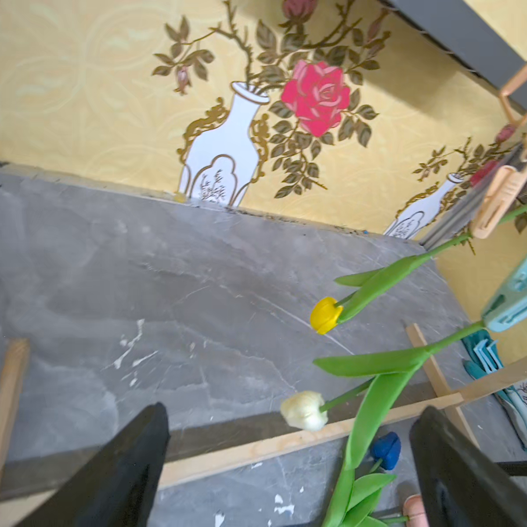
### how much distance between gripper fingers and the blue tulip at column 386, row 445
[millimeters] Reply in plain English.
Straight-line range from the fingertips to the blue tulip at column 386, row 445: 365 millimeters.

